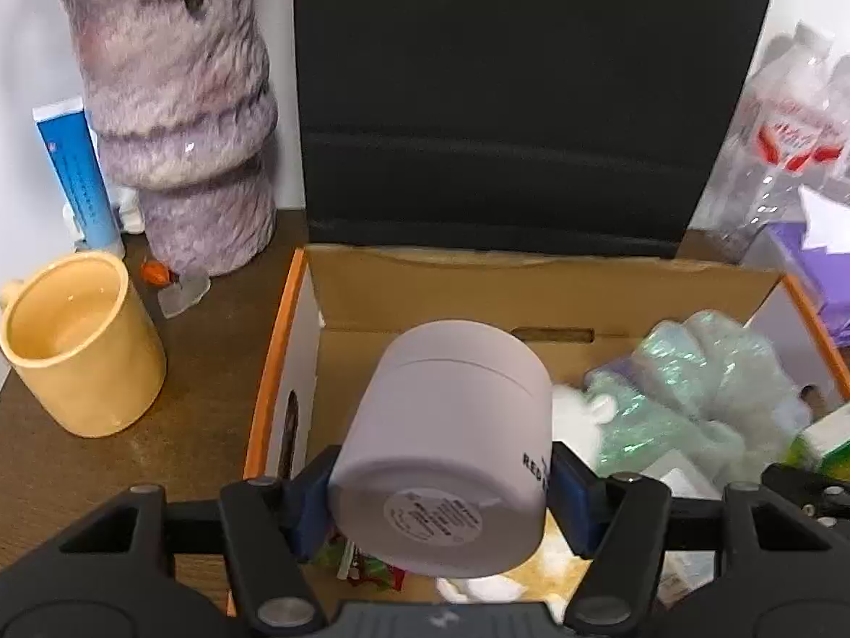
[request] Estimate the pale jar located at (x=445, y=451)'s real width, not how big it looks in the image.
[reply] 4.9 cm
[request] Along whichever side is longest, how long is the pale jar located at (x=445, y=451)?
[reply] 6.9 cm
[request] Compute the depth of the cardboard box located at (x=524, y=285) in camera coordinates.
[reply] 32.9 cm
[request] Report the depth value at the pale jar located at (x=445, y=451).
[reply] 11.0 cm
